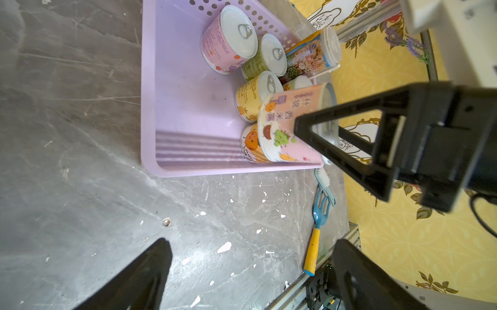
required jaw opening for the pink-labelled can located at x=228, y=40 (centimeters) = 9.7
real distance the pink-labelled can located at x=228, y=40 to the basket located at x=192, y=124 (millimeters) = 129
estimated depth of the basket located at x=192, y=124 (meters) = 0.265
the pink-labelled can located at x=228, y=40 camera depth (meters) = 0.258
